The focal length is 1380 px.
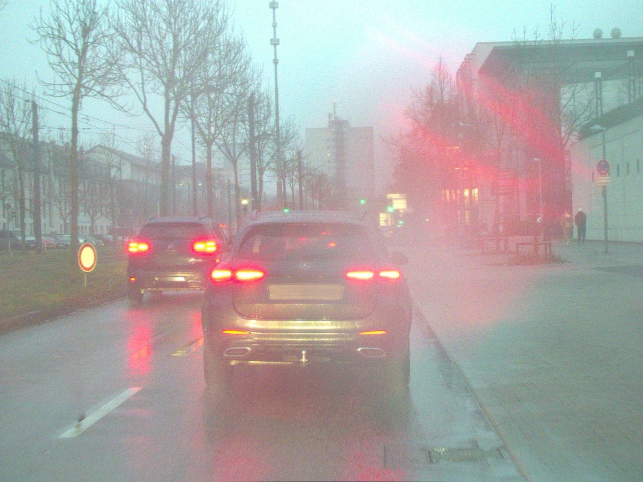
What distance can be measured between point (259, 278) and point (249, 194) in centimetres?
70

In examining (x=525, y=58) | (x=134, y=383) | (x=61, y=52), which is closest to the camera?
(x=134, y=383)

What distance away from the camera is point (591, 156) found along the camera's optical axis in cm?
4897

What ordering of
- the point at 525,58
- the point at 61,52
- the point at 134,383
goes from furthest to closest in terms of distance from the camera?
the point at 525,58 → the point at 61,52 → the point at 134,383

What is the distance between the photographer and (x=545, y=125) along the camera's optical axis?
43064 millimetres

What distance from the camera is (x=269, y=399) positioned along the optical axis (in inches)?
448

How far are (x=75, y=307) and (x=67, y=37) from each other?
8976mm

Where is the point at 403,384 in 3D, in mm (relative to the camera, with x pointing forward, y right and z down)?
(11305, 674, 1177)

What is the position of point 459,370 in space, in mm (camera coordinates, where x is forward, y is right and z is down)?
(11354, 1141, 1061)

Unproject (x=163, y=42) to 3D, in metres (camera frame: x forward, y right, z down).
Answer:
(43.17, -4.95, -6.19)

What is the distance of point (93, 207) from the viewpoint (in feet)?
92.7

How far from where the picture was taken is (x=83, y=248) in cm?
2828

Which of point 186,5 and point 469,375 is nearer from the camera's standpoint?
point 469,375

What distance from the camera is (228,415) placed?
11.3 meters

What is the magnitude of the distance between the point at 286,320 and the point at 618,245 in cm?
3893

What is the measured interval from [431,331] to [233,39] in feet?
115

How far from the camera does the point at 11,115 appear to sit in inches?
2716

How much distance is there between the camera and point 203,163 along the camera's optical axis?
11.4 metres

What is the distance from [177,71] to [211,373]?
116ft

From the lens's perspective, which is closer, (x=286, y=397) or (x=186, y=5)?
(x=286, y=397)

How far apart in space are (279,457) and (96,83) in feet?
69.3

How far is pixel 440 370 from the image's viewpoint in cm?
1136

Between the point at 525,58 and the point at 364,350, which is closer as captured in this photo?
the point at 364,350
